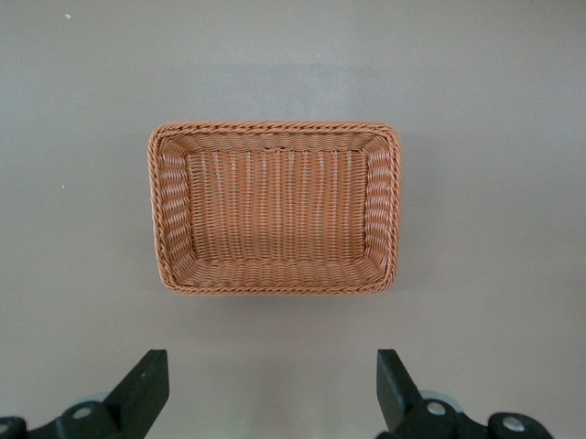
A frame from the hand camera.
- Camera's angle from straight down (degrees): 9 degrees
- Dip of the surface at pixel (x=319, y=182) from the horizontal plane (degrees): 1 degree
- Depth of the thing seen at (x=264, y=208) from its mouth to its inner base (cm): 5.9cm
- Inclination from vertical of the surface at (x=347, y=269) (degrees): 23 degrees
